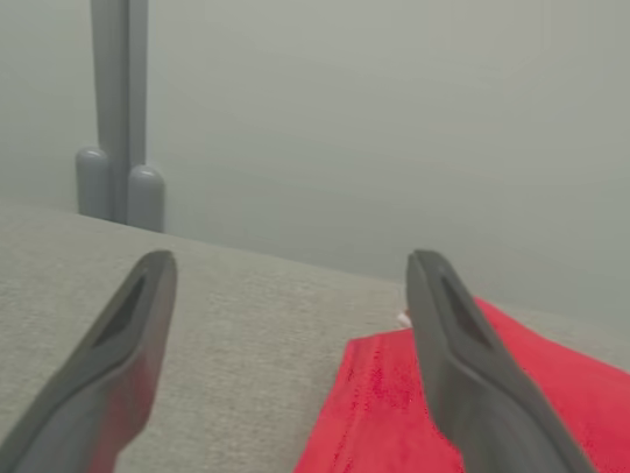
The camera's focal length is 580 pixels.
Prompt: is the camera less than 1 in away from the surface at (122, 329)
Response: No

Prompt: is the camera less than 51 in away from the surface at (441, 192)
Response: Yes

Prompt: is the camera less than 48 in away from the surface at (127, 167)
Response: Yes

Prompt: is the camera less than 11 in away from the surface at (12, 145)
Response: No

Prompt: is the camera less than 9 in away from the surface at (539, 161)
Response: No

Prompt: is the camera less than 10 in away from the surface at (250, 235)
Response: No

